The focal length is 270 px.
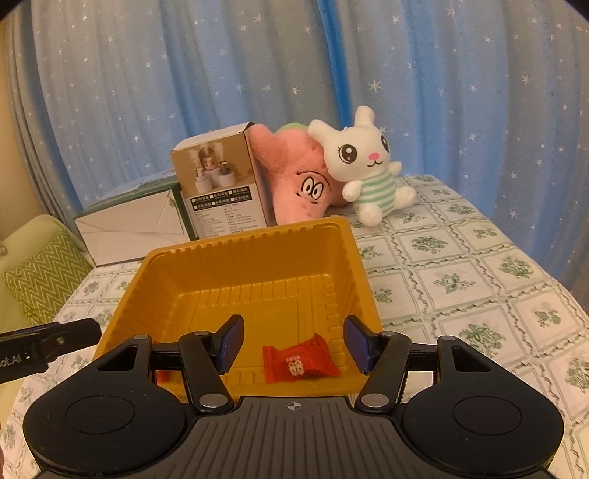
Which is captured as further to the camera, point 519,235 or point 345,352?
point 519,235

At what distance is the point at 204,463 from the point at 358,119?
1.586ft

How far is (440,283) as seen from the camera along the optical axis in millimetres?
298

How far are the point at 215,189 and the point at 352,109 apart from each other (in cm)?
34.6

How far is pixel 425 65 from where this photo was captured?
1.530ft

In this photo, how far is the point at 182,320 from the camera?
32.9 cm

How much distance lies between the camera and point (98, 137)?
78.7 centimetres

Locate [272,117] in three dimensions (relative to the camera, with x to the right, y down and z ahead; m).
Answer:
(-0.053, -0.345, 0.631)

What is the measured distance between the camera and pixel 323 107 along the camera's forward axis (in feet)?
1.77

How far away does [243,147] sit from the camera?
1.329ft

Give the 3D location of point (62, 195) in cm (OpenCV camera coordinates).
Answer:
(-113.8, -29.0, 97.4)

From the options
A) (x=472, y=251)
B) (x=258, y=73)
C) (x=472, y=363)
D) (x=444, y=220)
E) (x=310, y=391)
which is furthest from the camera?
(x=258, y=73)

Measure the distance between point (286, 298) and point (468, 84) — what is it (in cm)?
64.1

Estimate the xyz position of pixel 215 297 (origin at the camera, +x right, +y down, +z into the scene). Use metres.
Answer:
(-0.104, 0.057, 0.351)

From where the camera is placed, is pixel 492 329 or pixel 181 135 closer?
pixel 492 329

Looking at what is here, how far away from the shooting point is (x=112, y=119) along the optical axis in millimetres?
721

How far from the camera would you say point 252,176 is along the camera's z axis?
1.414 ft

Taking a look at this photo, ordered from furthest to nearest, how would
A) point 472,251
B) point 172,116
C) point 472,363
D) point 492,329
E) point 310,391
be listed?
point 172,116
point 472,251
point 492,329
point 310,391
point 472,363

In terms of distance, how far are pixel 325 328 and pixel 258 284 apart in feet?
0.38

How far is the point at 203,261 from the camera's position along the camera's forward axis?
34.4cm

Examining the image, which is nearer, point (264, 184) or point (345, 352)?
point (345, 352)

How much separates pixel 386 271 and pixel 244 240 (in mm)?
181

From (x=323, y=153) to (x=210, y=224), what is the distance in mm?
233
